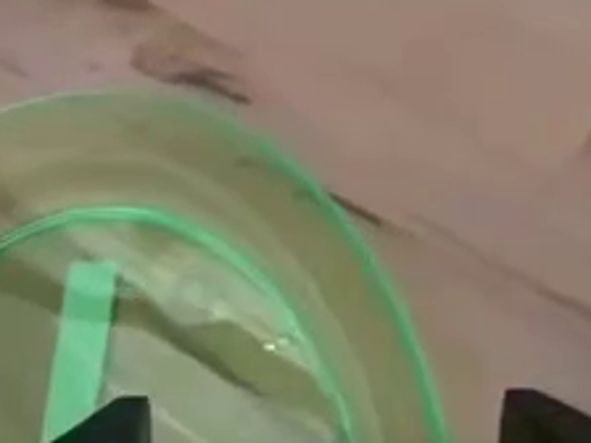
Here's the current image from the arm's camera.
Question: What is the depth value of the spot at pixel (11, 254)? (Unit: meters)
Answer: About 0.174 meters from the camera.

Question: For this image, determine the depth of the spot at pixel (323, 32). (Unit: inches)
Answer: Depth: 5.9 inches.

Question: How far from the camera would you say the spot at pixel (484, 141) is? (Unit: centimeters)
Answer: About 13.1 centimeters.

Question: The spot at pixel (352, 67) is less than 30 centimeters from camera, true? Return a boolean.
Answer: True

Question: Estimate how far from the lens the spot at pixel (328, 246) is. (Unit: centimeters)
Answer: 13.9 centimeters.

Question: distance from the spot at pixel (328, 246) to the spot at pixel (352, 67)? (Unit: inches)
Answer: About 1.2 inches.

